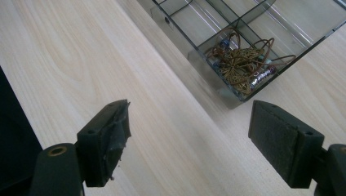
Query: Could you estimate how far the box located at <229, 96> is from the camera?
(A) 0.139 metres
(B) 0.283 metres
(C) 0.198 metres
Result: A
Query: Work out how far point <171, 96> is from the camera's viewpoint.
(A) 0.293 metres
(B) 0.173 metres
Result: B
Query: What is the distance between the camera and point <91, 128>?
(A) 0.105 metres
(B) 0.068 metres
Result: B
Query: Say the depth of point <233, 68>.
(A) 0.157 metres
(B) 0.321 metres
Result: A
